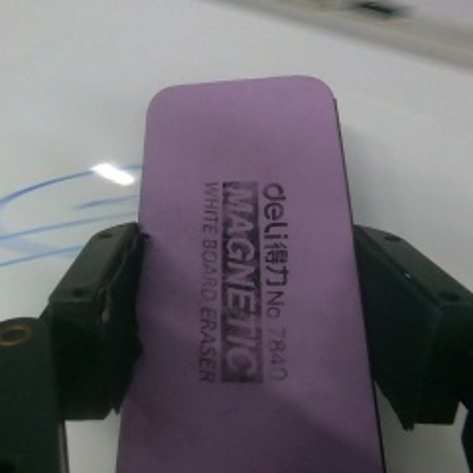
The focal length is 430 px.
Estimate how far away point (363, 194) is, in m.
0.131
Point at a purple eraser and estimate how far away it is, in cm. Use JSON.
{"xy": [249, 401], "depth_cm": 7.6}
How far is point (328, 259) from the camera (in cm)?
8.3
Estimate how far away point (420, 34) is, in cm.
15.1
